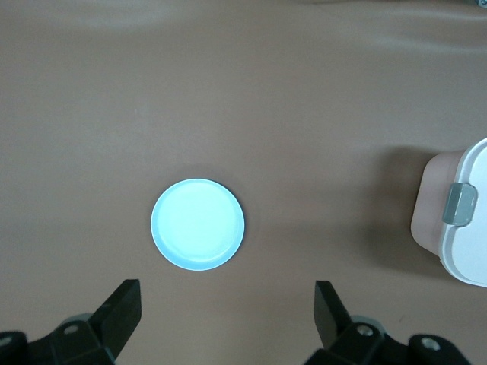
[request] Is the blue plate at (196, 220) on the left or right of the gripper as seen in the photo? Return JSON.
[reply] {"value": "left"}
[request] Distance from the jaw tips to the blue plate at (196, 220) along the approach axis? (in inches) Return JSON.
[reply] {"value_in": 17.1}
